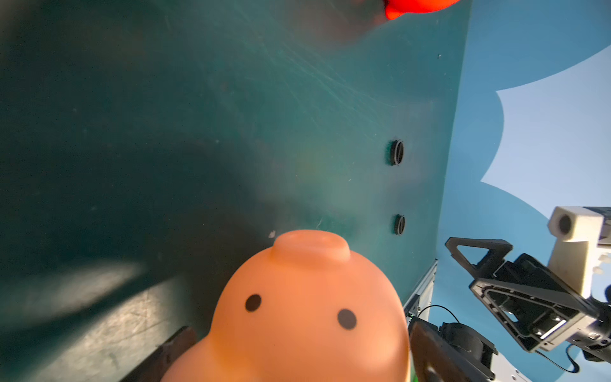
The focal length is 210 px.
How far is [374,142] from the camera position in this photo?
0.254 meters

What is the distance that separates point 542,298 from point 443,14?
41.3cm

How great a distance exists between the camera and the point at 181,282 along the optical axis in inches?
4.66

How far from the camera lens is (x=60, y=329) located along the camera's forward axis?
0.284 ft

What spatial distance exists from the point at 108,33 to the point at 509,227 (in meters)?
0.760

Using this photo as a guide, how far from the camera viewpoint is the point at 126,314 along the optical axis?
102mm

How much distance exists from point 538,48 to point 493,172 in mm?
250

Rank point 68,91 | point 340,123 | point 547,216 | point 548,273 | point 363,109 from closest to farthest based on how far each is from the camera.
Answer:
1. point 68,91
2. point 340,123
3. point 363,109
4. point 548,273
5. point 547,216

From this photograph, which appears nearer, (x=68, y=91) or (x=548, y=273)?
(x=68, y=91)

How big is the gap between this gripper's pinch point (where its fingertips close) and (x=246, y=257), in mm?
66

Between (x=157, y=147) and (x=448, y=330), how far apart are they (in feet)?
1.855

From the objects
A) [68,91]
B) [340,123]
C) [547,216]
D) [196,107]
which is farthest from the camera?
[547,216]

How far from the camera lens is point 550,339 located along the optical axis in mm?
213

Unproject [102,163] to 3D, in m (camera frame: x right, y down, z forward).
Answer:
(-0.082, -0.014, 0.088)

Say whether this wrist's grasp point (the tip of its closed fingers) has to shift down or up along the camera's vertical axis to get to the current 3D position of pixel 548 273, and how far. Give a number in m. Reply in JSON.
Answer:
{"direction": "down", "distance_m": 0.035}

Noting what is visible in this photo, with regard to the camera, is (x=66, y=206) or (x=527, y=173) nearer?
(x=66, y=206)

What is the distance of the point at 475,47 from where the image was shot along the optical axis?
0.506 m

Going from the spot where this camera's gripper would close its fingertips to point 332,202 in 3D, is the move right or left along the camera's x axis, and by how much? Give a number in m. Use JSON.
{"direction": "right", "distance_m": 0.029}

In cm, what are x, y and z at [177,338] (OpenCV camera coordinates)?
(-4.7, 5.0, 8.1)

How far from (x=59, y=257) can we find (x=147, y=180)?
4.0cm

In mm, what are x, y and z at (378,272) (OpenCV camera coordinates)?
(42, 39, 120)

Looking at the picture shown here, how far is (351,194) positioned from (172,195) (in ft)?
0.572

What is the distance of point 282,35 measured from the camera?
0.139 metres

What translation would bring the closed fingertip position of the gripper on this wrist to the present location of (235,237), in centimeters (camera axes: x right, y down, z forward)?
(-4.4, -2.7, 4.4)

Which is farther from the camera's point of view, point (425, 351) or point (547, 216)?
point (547, 216)

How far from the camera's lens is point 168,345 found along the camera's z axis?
0.077m

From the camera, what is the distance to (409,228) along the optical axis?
415 millimetres
